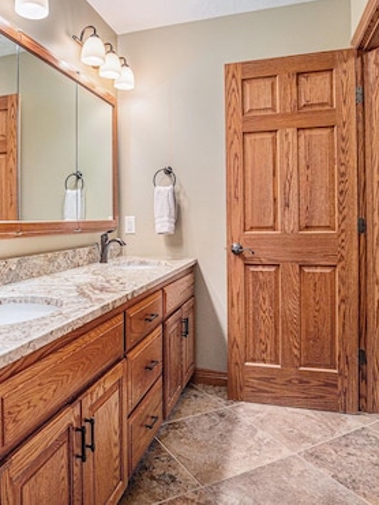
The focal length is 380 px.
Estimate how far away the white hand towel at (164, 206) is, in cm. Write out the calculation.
Endpoints: (164, 185), (165, 234)
Physical size ≈ 33.4 cm
Size in the image = sqrt((165 - 164)^2 + (234 - 185)^2) = 49 px
Depth = focal length * physical size / size in the image = 380 * 33.4 / 49 = 259.0 cm
